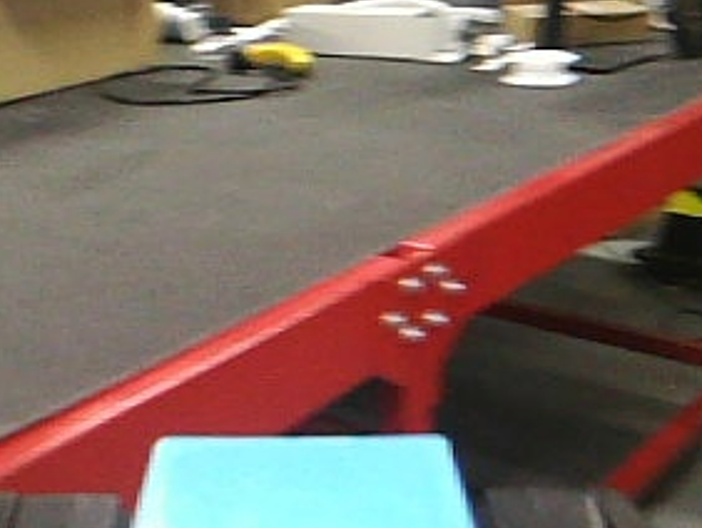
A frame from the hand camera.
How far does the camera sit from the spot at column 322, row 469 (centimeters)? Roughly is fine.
11 centimeters
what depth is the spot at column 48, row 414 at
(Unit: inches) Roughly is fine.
33 inches
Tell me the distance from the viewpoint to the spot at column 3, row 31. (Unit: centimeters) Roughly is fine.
170 centimeters
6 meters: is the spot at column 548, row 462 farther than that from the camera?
nope
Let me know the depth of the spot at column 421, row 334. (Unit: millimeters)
1156 millimeters
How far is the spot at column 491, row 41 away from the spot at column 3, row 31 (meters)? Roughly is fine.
0.86 meters
